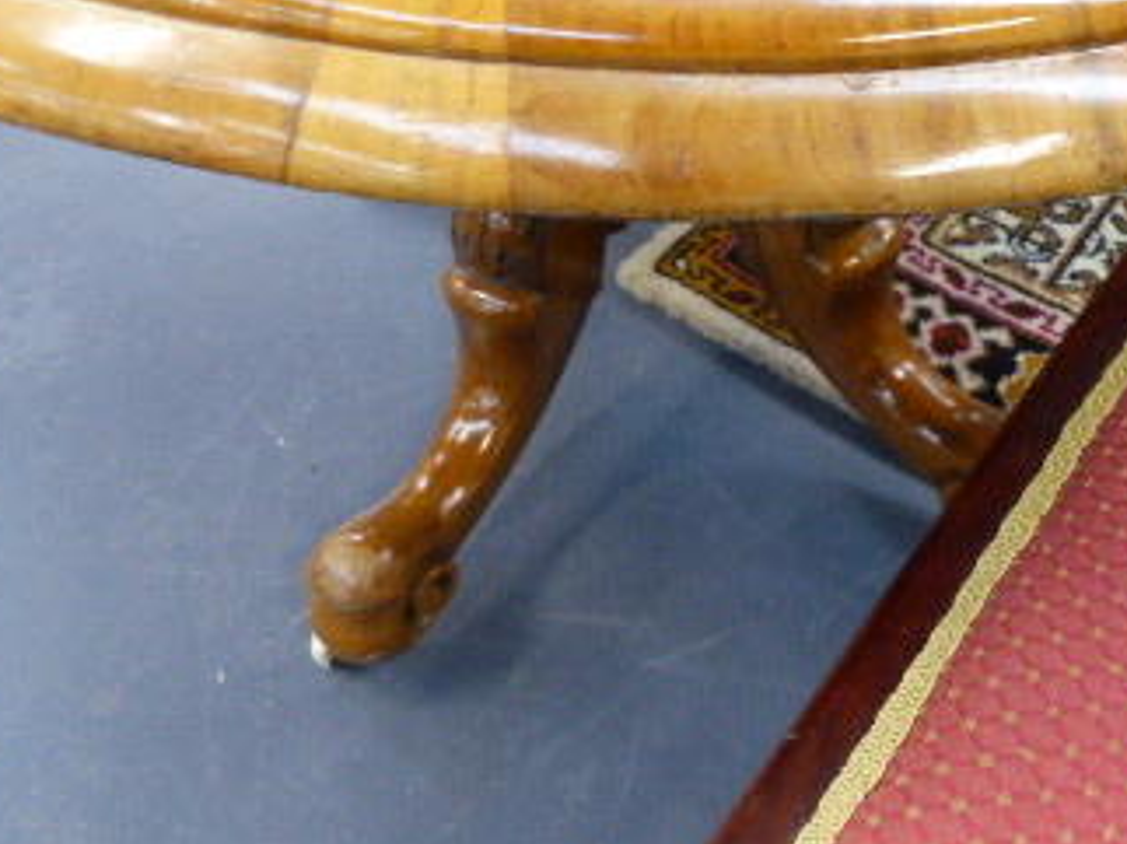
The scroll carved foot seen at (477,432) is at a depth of 1.59 metres.
